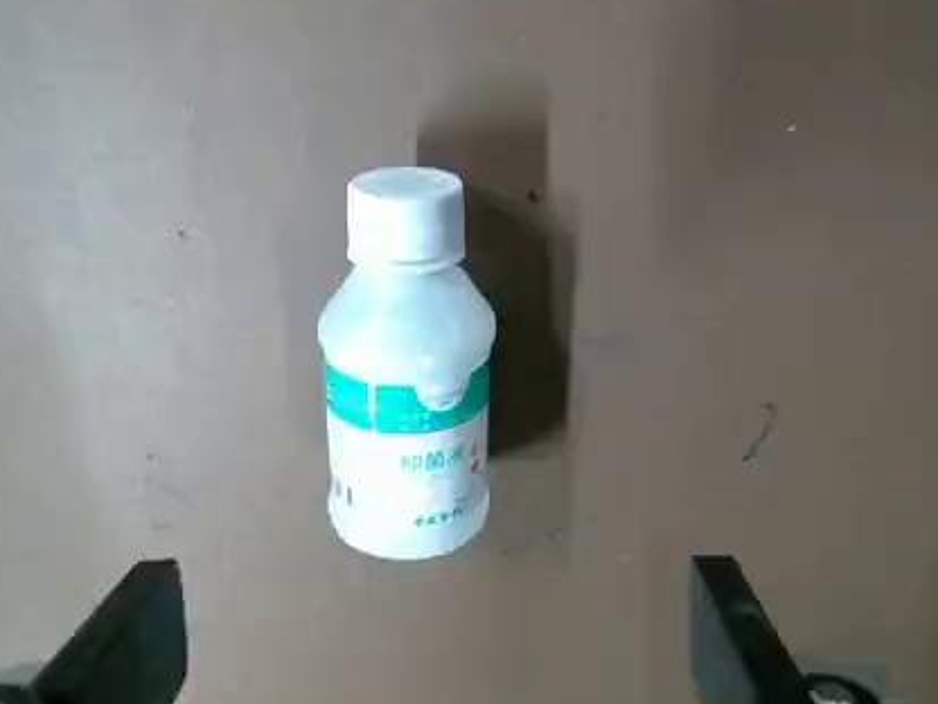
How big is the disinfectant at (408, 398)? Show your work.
Real size ≈ 10.4 cm
Edges: (408, 168), (408, 558)
Size in the image = 558 − 168 = 390 px
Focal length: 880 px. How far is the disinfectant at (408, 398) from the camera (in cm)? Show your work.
Distance = focal length × real size / size in the image = 880 × 10.4 / 390 = 23.5 cm
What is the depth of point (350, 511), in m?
0.235
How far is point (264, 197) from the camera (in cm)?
24.9
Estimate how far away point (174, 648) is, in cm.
13.7
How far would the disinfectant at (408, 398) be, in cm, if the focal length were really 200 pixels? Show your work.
Distance = focal length × real size / size in the image = 200 × 10.4 / 390 = 5.3 cm
